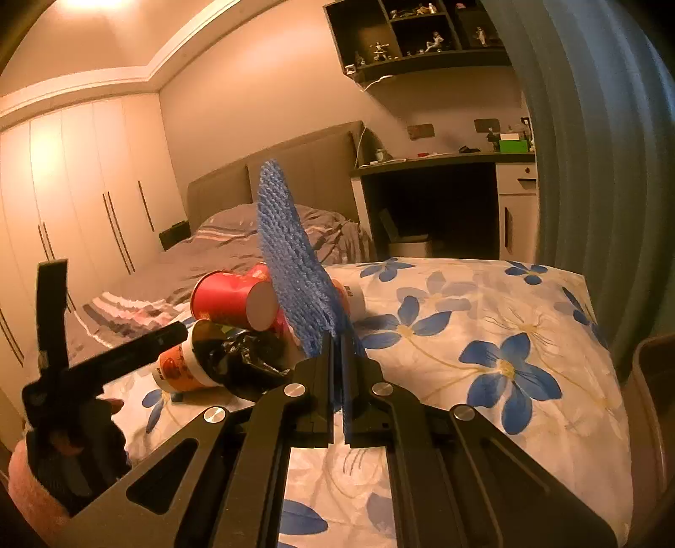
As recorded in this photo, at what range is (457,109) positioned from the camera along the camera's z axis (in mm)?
1306

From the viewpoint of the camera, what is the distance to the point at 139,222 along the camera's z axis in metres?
2.117

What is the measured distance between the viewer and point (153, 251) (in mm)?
2299

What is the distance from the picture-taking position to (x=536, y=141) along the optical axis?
0.751 metres

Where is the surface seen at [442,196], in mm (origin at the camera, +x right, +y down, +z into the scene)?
(605, -453, 1350)

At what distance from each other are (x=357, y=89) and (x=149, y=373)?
1.893 meters

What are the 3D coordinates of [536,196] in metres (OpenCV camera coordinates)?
(0.922, -0.368, 0.895)

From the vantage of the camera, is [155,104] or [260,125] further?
[155,104]

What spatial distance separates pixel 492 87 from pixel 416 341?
1.813m

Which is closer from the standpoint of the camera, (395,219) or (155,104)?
(395,219)

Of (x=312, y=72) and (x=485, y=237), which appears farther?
(x=312, y=72)

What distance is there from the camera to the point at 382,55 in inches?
46.59

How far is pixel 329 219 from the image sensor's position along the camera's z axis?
1.449m

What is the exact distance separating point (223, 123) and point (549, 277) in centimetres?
253.8

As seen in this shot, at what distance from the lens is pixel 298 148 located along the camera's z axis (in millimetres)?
1638

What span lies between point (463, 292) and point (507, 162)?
1.025 m

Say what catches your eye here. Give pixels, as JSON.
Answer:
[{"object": "blue foam net", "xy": [291, 270]}]

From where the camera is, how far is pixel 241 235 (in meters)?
1.580
